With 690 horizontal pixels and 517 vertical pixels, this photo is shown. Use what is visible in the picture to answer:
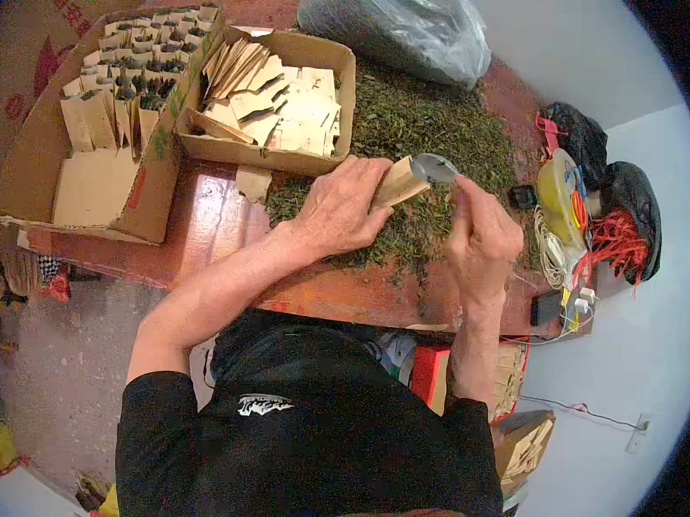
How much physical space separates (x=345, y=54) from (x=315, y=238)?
0.991ft

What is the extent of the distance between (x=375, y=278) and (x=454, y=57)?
1.374 ft

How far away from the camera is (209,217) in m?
0.318

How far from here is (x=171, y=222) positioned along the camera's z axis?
30.1cm

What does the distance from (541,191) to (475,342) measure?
576 mm

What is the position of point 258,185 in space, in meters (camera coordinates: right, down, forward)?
(-0.113, -0.097, 0.327)

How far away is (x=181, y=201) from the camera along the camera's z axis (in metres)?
0.306

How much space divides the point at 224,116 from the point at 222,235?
16.9 centimetres

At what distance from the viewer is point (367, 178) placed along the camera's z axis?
28.7 cm

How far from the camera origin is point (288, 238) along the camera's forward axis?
29.5 centimetres

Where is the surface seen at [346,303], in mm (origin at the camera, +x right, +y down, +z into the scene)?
(2, 64, 372)

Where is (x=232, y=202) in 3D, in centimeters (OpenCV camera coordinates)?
(-15.2, -7.7, 33.1)

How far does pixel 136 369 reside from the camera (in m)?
0.203

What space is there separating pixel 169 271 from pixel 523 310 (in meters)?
0.694

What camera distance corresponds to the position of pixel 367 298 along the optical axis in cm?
38.2

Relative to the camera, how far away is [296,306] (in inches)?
13.75

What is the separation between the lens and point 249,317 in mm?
430

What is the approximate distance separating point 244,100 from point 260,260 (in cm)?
22.1
